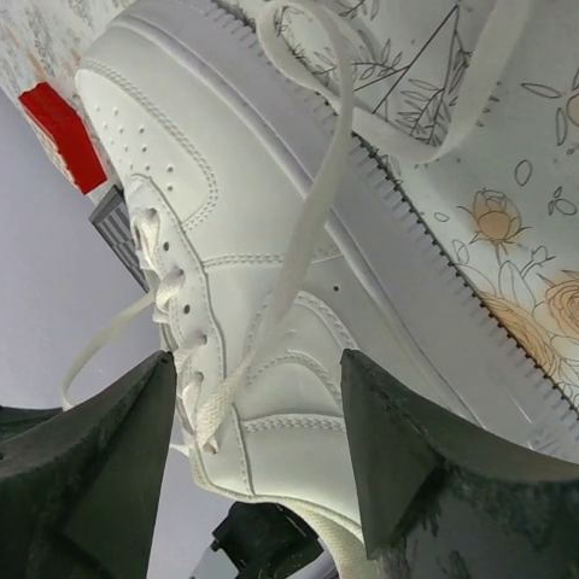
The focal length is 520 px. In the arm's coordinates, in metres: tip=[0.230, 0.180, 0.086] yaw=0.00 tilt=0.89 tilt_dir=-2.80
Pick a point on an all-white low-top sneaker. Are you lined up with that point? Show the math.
All-white low-top sneaker: at (296, 268)
Where the gripper would land if it went straight down: (445, 201)
Gap right in the picture ≈ -0.017 m
Gap up in the picture ≈ -0.007 m
Picture right, in the arm's axes = (cos(yaw), sin(yaw)) = (cos(0.00), sin(0.00)) = (1.000, 0.000)
Picture up, in the arm's axes = (-sin(yaw), cos(yaw)) = (0.000, 1.000)
Move = gap right × picture right + gap up × picture up = -0.017 × (1.000, 0.000) + (-0.007) × (0.000, 1.000) = (-0.017, -0.007) m
Goal = tip + move = (0.230, 0.180) + (-0.017, -0.007) = (0.213, 0.173) m
Length of the move = √((-0.017)² + (-0.007)²) = 0.018 m
Lined up (within 0.02 m)? 0.018 < 0.02, so yes
